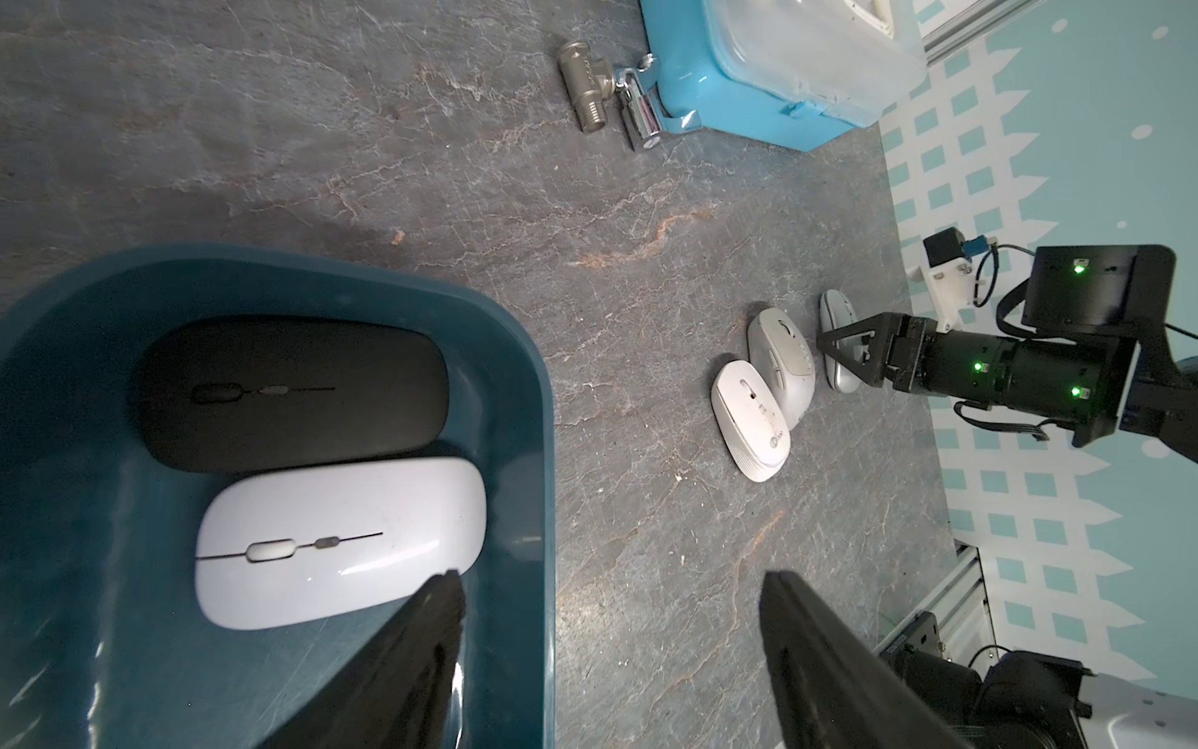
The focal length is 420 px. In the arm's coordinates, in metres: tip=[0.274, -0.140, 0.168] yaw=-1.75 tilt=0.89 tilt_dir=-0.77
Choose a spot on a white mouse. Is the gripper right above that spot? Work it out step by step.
White mouse: pixel (337, 532)
Spot straight below the gripper: (450, 531)
Gap right in the picture ≈ -0.046 m
Gap up in the picture ≈ 0.004 m
Picture right, in the arm's axes = (cos(yaw), sin(yaw)) = (cos(-1.75), sin(-1.75)) = (-0.178, -0.984)
Picture up, in the arm's axes = (-sin(yaw), cos(yaw)) = (0.984, -0.178)
Move = gap right * picture right + gap up * picture up = -0.046 * (-0.178, -0.984) + 0.004 * (0.984, -0.178) = (0.012, 0.045) m
Target = tip + move = (0.274, -0.140) + (0.012, 0.045) = (0.286, -0.095) m
Length of the move = sqrt(0.012^2 + 0.045^2) = 0.047 m
Lined up (within 0.02 m)? 0.047 >= 0.02, so no
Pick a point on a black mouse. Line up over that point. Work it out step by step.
Black mouse: pixel (291, 392)
Spot straight below the gripper: (450, 531)
Gap right in the picture ≈ -0.069 m
Gap up in the picture ≈ 0.057 m
Picture right, in the arm's axes = (cos(yaw), sin(yaw)) = (cos(-1.75), sin(-1.75)) = (-0.178, -0.984)
Picture up, in the arm's axes = (-sin(yaw), cos(yaw)) = (0.984, -0.178)
Move = gap right * picture right + gap up * picture up = -0.069 * (-0.178, -0.984) + 0.057 * (0.984, -0.178) = (0.068, 0.058) m
Target = tip + move = (0.274, -0.140) + (0.068, 0.058) = (0.342, -0.082) m
Length of the move = sqrt(0.068^2 + 0.058^2) = 0.089 m
Lined up to begin with (within 0.02 m)? 0.089 >= 0.02, so no
